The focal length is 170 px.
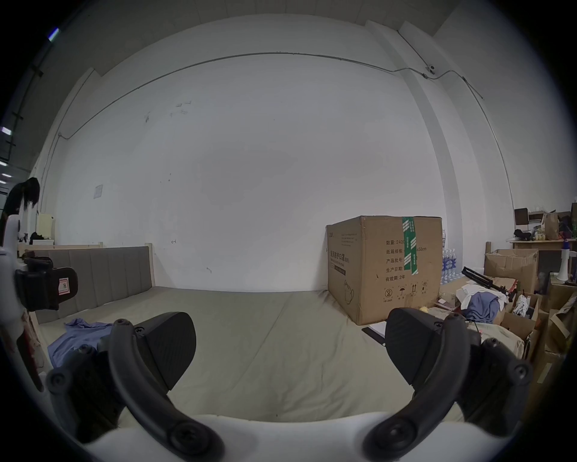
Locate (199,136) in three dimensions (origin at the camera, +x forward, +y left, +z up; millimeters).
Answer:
(1285, 815, 870)

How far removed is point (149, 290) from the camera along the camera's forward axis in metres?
1.030

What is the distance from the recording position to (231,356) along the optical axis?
17.81 inches

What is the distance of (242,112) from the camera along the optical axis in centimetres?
130.9

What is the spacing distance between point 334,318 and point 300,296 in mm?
402

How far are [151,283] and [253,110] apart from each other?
1811 mm

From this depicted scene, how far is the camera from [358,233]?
706 millimetres

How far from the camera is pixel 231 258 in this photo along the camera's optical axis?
1.247 meters

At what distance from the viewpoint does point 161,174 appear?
125.2 centimetres

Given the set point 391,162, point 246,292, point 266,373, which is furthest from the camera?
point 391,162

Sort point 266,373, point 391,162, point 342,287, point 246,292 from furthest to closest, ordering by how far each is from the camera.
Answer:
point 391,162, point 246,292, point 342,287, point 266,373

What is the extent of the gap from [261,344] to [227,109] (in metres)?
1.828

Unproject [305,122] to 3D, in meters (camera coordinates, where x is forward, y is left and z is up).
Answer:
(1.319, -0.150, 0.964)

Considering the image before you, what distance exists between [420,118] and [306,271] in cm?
223.7

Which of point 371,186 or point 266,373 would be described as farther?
point 371,186

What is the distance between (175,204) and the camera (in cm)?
124.6

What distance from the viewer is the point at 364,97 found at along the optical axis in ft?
4.430

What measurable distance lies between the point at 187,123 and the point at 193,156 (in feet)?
1.482

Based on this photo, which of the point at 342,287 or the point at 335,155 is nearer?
the point at 342,287

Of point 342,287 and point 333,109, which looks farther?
point 333,109

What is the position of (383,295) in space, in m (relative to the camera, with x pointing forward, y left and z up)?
(0.662, -0.430, -0.291)

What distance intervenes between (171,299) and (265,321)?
693 mm

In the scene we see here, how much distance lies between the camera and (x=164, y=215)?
123.6 cm
